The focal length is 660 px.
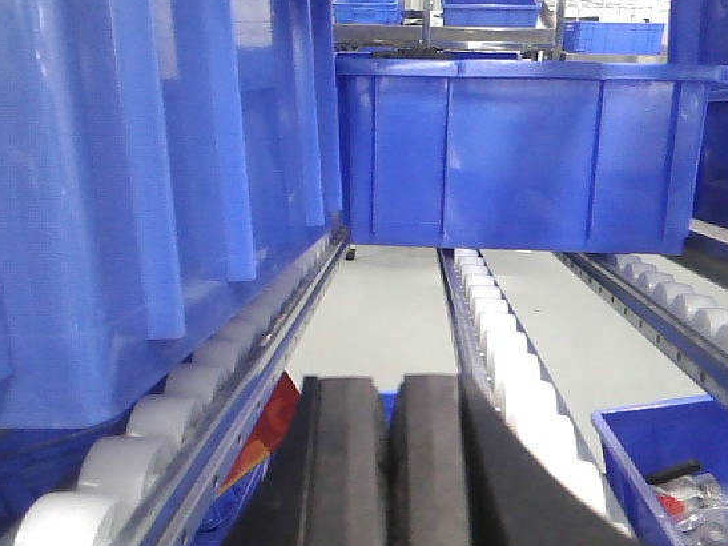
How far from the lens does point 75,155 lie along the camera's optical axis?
187mm

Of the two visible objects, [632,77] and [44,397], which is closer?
[44,397]

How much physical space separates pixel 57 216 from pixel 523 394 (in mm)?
278

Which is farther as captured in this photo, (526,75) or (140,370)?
(526,75)

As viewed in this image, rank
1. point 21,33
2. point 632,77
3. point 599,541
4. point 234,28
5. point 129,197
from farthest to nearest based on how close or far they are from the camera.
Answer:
1. point 632,77
2. point 234,28
3. point 129,197
4. point 21,33
5. point 599,541

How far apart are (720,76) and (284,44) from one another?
0.364 metres

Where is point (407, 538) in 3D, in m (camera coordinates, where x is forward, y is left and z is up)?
(0.076, -0.005, -0.030)

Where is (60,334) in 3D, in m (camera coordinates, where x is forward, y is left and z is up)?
(0.196, 0.088, -0.018)

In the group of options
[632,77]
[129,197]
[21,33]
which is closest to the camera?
[21,33]

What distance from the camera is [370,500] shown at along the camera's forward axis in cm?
8.1

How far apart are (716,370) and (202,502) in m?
0.276

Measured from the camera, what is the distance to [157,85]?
0.670ft

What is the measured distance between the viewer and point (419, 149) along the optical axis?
0.604m

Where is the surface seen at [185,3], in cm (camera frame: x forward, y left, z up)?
(24.2, 6.6, 10.0)

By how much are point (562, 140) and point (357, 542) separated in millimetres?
567

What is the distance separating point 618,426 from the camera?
3.070ft

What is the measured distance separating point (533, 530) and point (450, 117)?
55.3cm

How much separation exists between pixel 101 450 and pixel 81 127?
0.427 ft

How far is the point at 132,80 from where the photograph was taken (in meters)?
0.197

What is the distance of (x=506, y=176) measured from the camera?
1.974ft

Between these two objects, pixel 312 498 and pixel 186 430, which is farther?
pixel 186 430

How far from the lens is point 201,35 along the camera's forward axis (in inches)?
9.75

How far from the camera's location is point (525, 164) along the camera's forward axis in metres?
0.594
